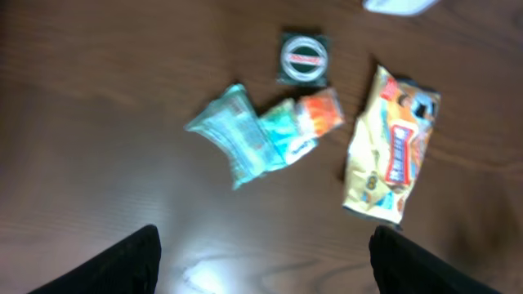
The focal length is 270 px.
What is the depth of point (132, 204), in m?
0.343
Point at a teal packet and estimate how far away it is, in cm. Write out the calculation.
Position in the image: (225, 123)
Opposite edges: (210, 103), (265, 170)
Apparent span = sqrt((265 - 210)^2 + (170 - 103)^2) = 87 px
True span: about 10.9 cm
Distance from the camera = focal length * true span / apparent span = 270 * 10.9 / 87 = 33.8 cm
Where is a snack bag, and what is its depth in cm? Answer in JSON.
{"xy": [395, 123], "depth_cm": 36.5}
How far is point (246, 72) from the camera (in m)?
0.353
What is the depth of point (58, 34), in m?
0.305
